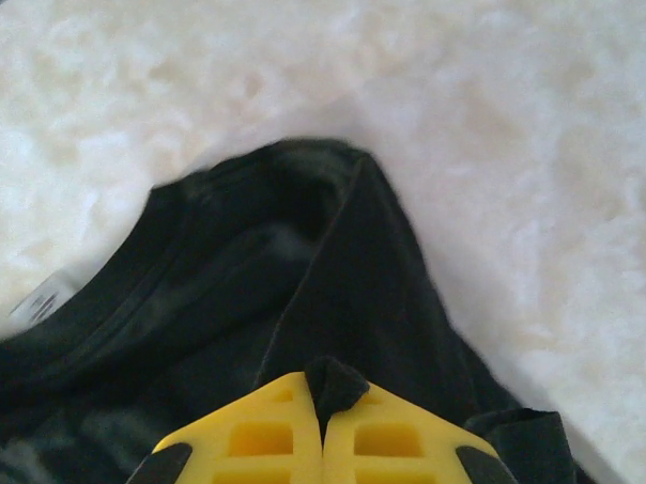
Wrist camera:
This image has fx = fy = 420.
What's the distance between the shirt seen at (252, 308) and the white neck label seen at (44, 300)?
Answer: Around 104 millimetres
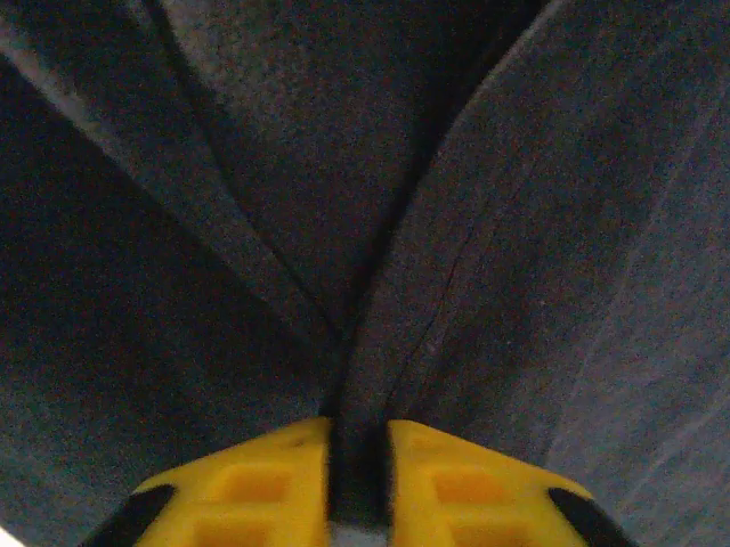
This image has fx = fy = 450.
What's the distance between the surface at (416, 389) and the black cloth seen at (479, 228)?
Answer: Around 40 millimetres
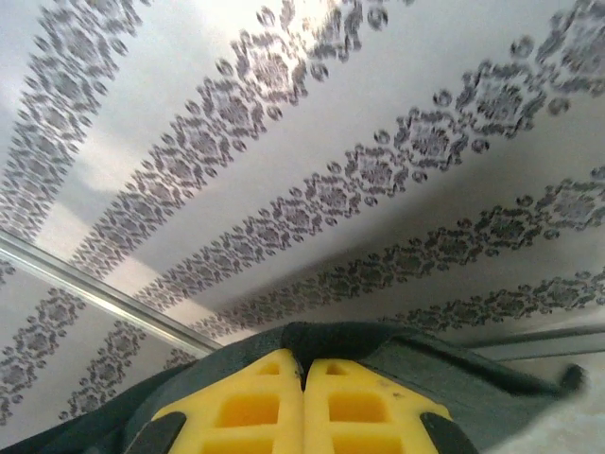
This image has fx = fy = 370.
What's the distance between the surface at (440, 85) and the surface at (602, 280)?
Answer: Around 291 millimetres
